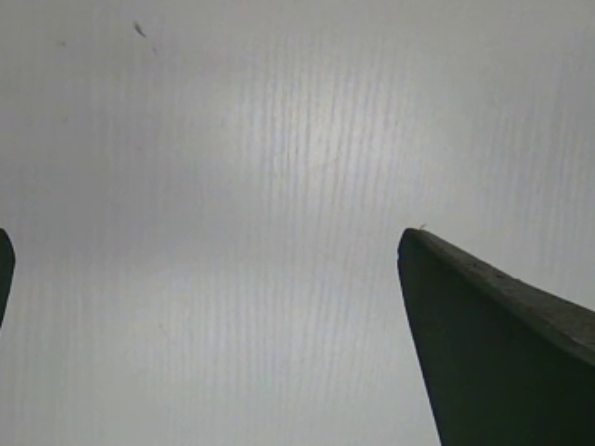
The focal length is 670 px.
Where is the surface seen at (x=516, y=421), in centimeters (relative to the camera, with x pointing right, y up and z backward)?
(3.1, -2.8, -10.1)

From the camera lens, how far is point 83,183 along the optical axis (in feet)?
0.924

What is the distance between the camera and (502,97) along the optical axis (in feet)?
1.024

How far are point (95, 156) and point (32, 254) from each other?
0.052 meters

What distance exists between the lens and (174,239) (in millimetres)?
295

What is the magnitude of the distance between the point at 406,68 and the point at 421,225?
2.85 inches

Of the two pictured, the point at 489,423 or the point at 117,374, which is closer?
the point at 489,423

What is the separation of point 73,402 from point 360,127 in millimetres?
182

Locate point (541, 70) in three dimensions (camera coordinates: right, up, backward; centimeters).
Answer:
(11.1, 7.0, -31.3)

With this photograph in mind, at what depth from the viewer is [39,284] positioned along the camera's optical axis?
287 mm

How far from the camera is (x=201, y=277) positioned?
30.2cm

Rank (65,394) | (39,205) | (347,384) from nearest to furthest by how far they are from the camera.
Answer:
(39,205) < (65,394) < (347,384)

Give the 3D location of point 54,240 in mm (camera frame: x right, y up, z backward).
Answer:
(-107, -8, -284)

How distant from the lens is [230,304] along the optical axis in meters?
0.307

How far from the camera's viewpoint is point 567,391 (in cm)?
8.7

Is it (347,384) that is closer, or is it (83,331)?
(83,331)

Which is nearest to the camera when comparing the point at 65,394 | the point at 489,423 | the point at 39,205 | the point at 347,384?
the point at 489,423

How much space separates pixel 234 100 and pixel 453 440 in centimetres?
19.3

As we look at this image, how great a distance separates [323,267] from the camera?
31.2cm

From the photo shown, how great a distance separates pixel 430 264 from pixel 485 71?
19.7 centimetres

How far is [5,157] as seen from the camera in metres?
0.272

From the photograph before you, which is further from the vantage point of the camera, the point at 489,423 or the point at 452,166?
the point at 452,166

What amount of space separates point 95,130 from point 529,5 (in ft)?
0.662
